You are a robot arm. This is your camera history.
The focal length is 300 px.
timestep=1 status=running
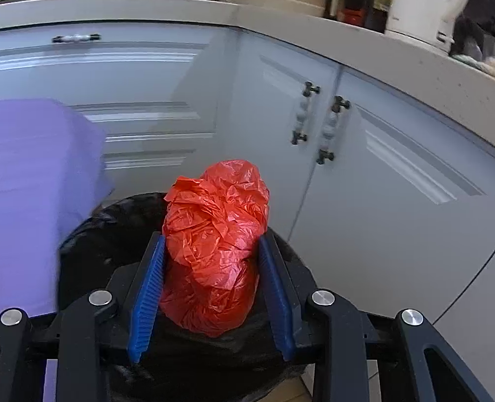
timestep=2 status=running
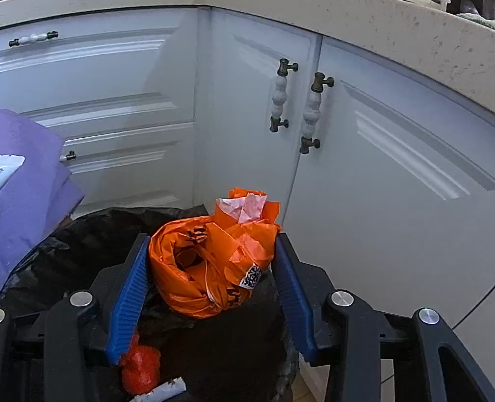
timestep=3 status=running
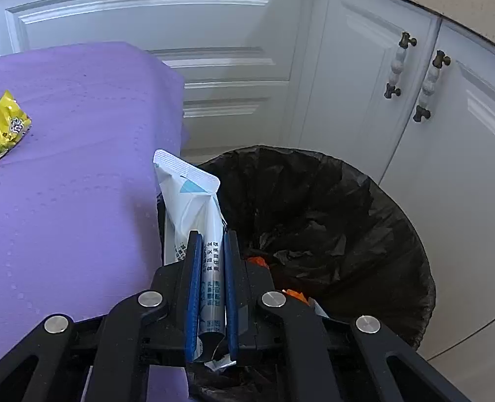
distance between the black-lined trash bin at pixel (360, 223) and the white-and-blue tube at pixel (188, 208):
23.8 centimeters
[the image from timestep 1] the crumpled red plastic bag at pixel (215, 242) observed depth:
11.2 centimeters
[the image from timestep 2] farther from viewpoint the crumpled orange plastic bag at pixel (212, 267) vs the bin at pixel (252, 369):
the bin
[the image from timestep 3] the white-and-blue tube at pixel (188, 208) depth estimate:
13.2 centimeters
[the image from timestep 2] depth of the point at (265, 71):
48.9 centimeters
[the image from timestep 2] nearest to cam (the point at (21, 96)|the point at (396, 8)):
the point at (396, 8)
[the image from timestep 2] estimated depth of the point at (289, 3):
34.6 centimeters
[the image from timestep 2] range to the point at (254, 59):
51.1 centimeters
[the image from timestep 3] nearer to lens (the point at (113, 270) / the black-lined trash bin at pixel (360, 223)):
the point at (113, 270)
